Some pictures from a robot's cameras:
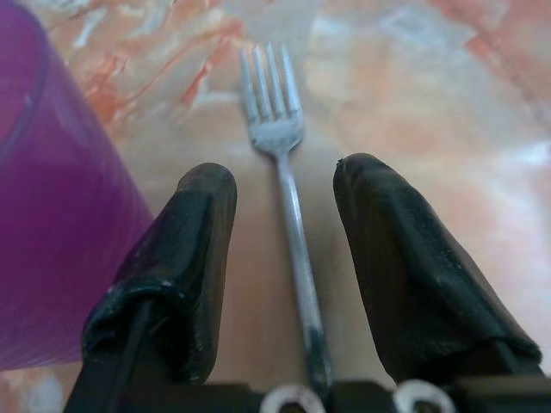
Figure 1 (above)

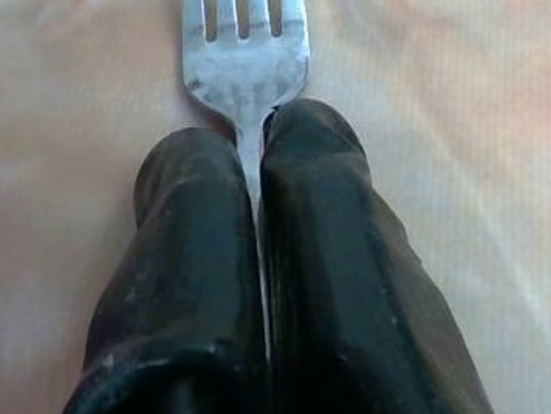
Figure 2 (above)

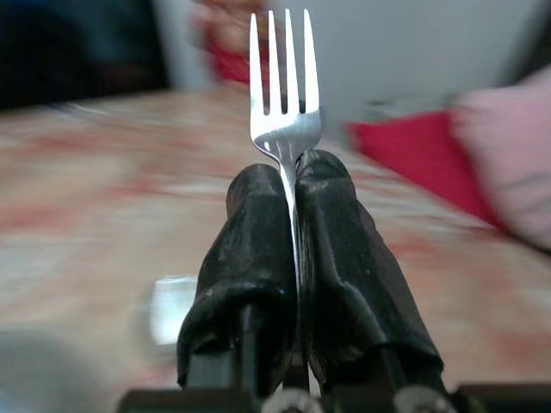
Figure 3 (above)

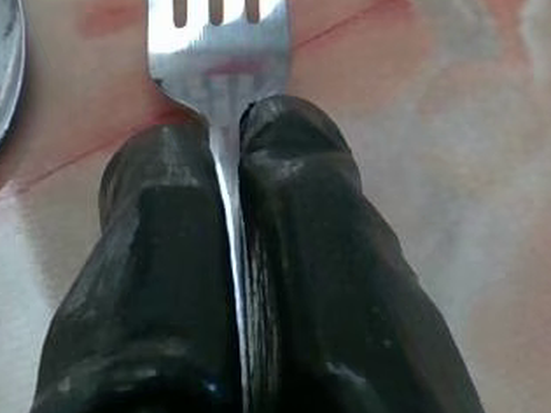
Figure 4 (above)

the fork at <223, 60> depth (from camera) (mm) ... 128
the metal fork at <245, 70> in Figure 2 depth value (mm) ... 123
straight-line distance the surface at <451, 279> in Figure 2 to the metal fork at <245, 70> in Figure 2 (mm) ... 56
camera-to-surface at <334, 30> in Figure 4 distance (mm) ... 145
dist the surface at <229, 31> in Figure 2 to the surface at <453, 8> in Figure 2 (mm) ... 45
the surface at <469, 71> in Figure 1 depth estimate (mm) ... 162
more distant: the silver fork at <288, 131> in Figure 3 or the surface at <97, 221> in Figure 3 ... surface at <97, 221> in Figure 3
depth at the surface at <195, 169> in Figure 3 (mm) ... 474
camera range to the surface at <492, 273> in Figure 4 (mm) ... 121
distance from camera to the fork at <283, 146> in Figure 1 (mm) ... 146
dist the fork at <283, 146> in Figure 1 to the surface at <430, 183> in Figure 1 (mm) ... 60
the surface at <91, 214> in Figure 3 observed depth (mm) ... 381
